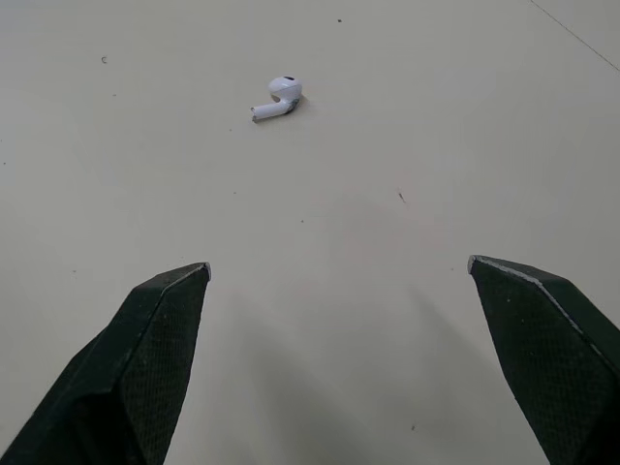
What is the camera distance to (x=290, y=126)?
0.194 m

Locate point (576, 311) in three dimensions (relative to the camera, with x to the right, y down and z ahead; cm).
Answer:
(4.8, 1.4, 6.7)

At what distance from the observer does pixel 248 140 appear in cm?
18.9

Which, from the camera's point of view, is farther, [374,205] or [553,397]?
[374,205]

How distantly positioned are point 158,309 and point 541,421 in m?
0.076

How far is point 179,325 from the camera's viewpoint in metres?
0.079

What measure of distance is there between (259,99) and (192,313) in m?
0.141

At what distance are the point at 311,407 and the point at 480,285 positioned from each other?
0.065m

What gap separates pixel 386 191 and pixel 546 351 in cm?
12.1

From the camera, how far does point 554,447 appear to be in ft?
0.225

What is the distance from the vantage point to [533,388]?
0.245ft

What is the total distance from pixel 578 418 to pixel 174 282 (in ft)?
0.258

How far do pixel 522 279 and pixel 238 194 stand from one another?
12.7 cm

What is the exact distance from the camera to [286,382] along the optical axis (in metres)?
0.122

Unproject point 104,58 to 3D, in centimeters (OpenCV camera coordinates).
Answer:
(-11.0, -9.3, 19.8)

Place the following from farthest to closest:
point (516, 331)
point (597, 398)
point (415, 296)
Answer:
point (415, 296)
point (516, 331)
point (597, 398)

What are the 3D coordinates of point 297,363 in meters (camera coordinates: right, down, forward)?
(-0.005, 0.044, 0.127)

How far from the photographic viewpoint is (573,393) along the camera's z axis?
6.4 cm

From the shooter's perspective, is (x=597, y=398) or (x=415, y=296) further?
(x=415, y=296)

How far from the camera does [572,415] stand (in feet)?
0.210

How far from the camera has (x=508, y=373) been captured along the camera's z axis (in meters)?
0.084

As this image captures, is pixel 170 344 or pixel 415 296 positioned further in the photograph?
pixel 415 296

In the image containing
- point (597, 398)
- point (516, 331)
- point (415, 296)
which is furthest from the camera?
point (415, 296)
